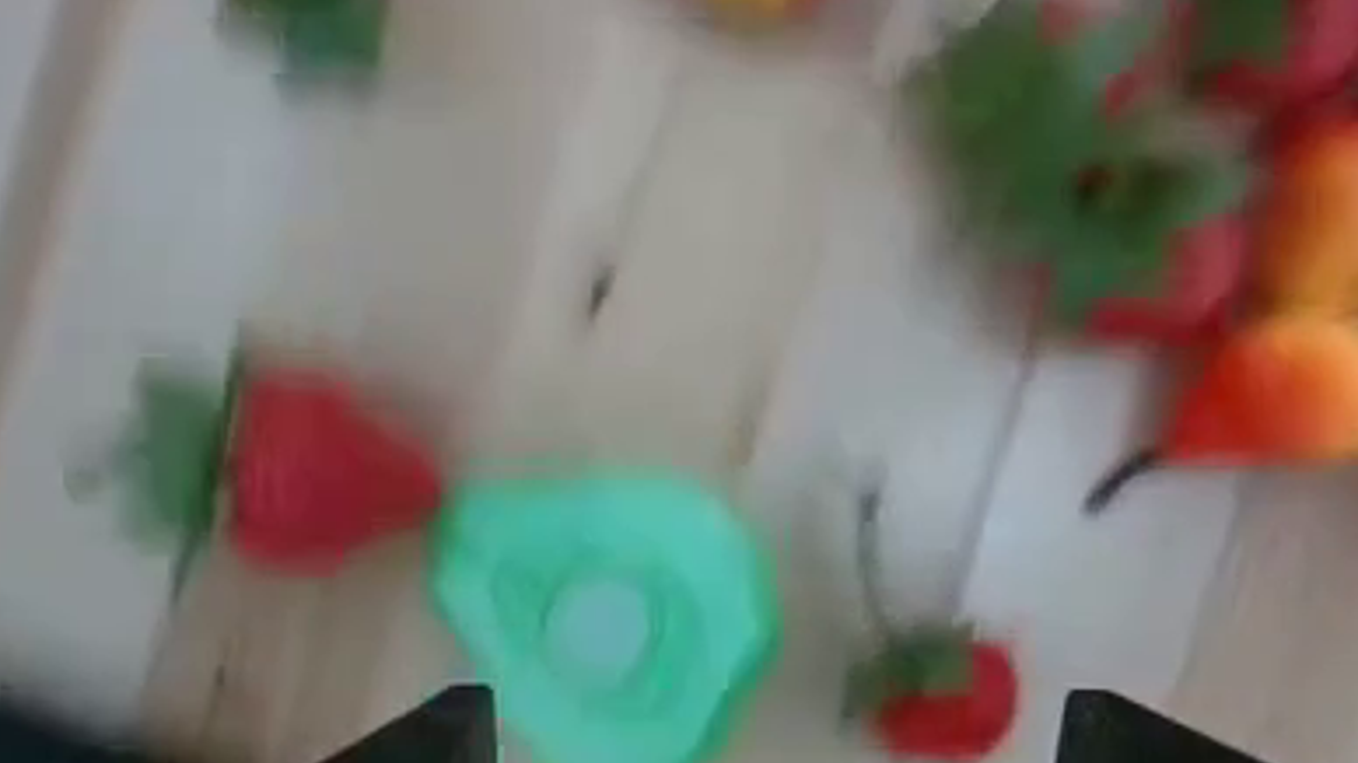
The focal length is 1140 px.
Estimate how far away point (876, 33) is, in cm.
19.7
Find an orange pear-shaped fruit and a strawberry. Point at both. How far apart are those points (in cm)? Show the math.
Orange pear-shaped fruit: at (1296, 397), depth: about 18.0 cm
Strawberry: at (932, 691), depth: about 19.1 cm
Offset in the image plane: about 7.4 cm
Depth offset = 19.1 - 18.0 = 1.1 cm
Distance = sqrt(offset in the image plane^2 + depth offset^2) = sqrt(7.4^2 + 1.1^2) = 7.5 cm
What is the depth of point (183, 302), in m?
0.191
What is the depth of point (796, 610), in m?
0.201
